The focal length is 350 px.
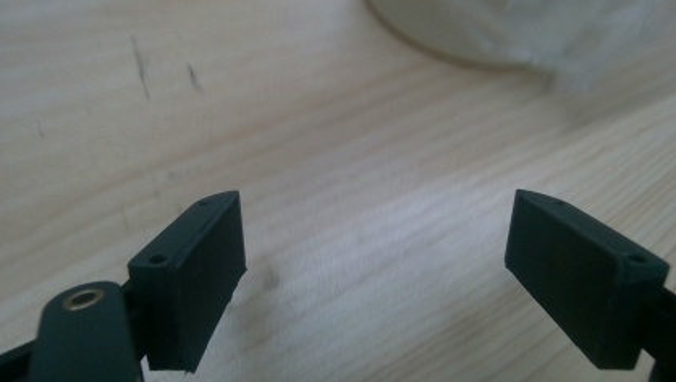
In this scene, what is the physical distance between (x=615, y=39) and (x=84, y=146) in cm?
22.2

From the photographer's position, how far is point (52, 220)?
12.4cm

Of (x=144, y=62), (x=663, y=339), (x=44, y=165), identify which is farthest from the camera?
(x=144, y=62)

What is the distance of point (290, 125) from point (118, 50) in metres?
0.09

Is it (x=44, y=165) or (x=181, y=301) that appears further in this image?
(x=44, y=165)

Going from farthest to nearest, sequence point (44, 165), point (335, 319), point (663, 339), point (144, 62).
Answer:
point (144, 62)
point (44, 165)
point (335, 319)
point (663, 339)

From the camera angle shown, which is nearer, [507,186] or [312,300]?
[312,300]

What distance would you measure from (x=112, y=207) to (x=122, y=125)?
0.04 meters

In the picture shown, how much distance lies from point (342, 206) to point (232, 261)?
0.170ft

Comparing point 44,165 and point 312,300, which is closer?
point 312,300

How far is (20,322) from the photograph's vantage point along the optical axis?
108 mm

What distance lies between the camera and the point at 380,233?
0.13 metres

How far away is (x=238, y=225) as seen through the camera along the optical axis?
0.09m

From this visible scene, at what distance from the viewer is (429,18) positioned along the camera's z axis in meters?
0.15

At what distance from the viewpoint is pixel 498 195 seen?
13.5 centimetres

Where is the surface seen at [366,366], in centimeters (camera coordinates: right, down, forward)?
(0.9, 5.3, 10.5)

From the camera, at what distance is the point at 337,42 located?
0.17m

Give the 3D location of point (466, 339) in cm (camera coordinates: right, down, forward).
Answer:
(4.1, 4.7, 11.0)

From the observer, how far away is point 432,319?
0.369 feet

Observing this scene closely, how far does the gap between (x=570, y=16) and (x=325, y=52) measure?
103mm

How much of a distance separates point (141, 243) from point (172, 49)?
0.321 ft

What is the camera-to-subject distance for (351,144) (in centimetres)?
14.4

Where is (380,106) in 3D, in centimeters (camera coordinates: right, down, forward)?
(1.9, -3.7, 15.5)
